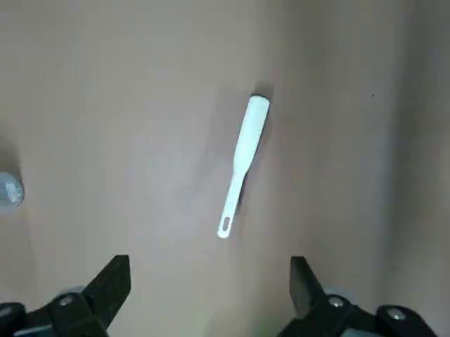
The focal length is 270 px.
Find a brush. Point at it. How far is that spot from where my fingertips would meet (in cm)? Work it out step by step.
Where the fingertips would meet: pixel (211, 260), depth: about 15.6 cm
Brush: pixel (239, 164), depth: about 52.7 cm
Ahead = object depth - fingertip depth = 52.7 - 15.6 = 37.1 cm
Right of the fingertips: about 3.4 cm
Down from the fingertips: about -6.6 cm
Total distance = sqrt(ahead^2 + right^2 + down^2) = sqrt(37.1^2 + 3.4^2 + (-6.6)^2) = 37.8 cm
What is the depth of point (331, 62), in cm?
53.0
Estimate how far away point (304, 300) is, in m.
0.110
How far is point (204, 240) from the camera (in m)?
0.617
